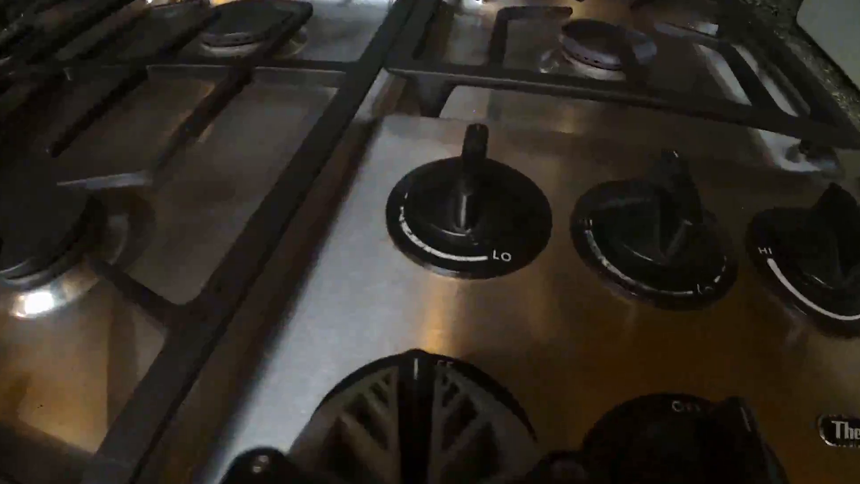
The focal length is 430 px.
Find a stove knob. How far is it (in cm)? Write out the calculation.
Position in the image: (645, 233)
Opposite edges: (601, 274), (709, 212)
Size in pixels = √((709 - 601)² + (274 - 212)²) = 125 px
Actual size ≈ 4.3 cm
Depth = focal length · actual size / size in pixels = 430 · 4.3 / 125 = 14.8 cm
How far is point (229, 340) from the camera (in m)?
0.134
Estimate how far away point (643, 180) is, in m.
0.183
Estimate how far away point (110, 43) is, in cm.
28.8
